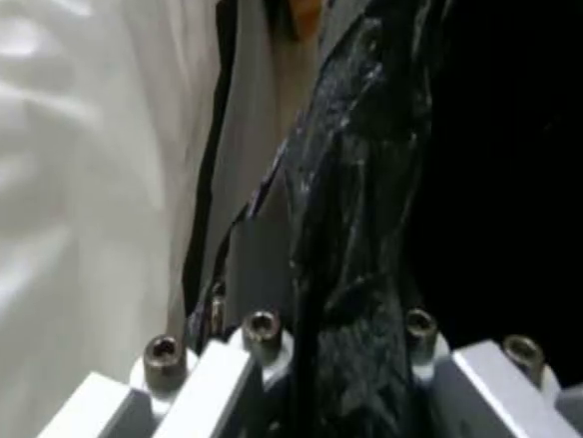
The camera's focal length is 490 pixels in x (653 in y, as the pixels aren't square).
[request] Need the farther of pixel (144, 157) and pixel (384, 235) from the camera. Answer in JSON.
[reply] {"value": "pixel (144, 157)"}
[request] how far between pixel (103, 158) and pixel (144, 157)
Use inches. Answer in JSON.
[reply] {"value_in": 1.6}
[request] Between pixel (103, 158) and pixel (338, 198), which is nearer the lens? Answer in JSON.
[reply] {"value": "pixel (338, 198)"}
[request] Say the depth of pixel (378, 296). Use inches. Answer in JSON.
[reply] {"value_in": 3.9}
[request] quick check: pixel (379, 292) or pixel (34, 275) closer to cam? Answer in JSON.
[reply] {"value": "pixel (379, 292)"}
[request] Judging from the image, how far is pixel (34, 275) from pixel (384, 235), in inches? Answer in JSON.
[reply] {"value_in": 7.0}
